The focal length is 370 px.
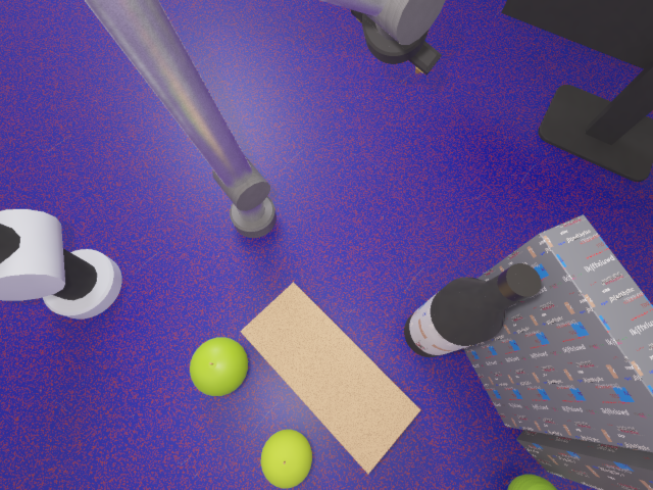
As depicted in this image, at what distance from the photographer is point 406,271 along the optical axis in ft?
2.080

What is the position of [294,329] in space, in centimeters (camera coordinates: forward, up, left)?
(53.7, -12.3, 4.7)

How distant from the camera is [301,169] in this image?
2.318ft

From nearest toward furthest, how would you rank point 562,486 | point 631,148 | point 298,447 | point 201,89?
point 201,89, point 298,447, point 562,486, point 631,148

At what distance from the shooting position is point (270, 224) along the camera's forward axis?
634 millimetres

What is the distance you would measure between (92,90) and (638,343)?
3.186 feet

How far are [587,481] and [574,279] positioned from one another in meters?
0.294

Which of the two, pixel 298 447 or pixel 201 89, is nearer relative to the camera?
pixel 201 89

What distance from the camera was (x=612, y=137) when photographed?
2.354 ft

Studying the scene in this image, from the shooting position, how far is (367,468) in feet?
1.551

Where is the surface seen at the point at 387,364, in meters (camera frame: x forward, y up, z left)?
(0.575, -0.188, -0.095)

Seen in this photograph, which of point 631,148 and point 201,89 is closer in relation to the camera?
point 201,89

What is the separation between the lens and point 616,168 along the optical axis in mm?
711

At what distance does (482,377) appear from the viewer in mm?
559

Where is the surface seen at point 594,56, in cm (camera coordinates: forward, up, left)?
(83.8, 43.0, -61.2)

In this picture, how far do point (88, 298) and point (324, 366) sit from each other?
0.382 meters

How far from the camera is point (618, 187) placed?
0.707 m

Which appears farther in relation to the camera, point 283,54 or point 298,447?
point 283,54

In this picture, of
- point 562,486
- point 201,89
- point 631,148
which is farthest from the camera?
point 631,148

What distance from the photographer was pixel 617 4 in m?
0.571

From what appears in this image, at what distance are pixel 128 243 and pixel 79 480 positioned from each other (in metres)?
0.355

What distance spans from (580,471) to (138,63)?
633mm

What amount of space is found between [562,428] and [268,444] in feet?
1.165
